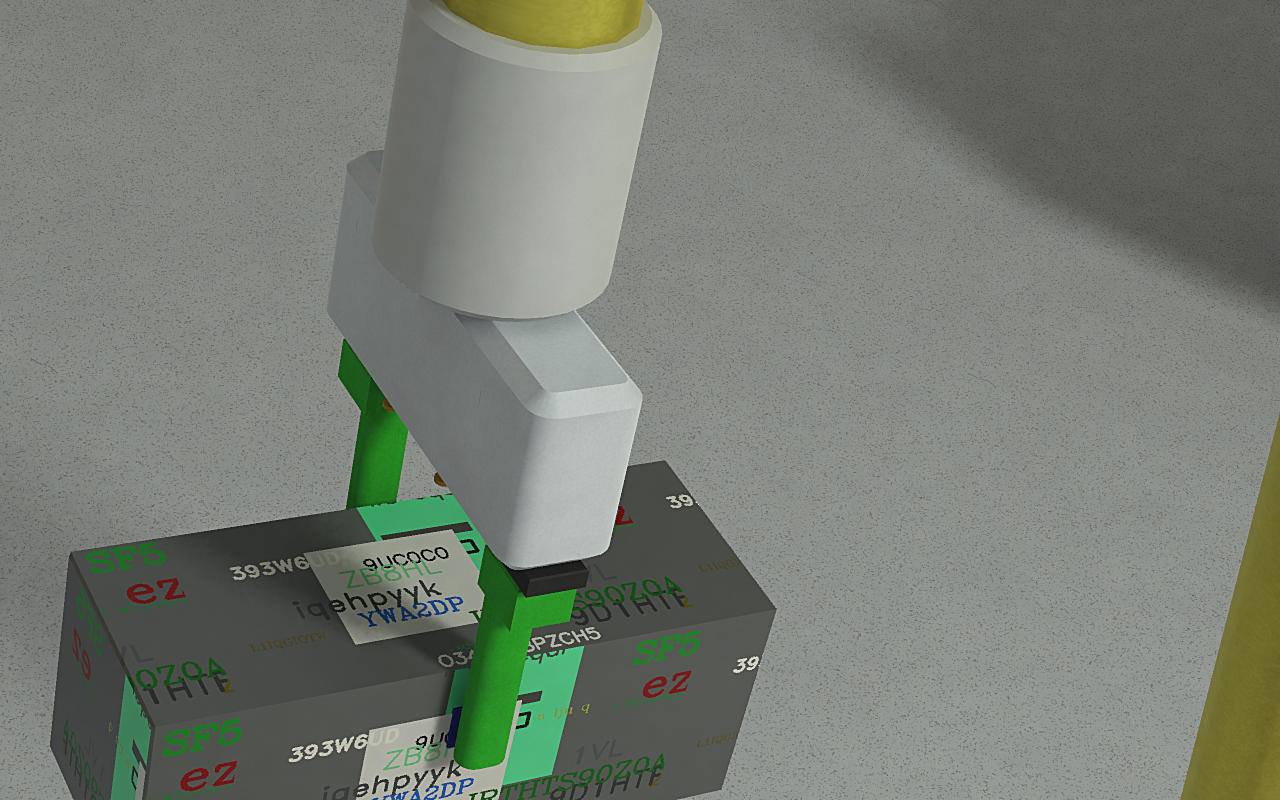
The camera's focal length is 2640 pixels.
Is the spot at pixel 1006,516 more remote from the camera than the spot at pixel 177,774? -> Yes
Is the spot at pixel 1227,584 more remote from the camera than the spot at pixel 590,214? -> Yes
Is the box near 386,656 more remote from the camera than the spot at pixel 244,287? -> No
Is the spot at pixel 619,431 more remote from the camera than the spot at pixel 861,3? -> No
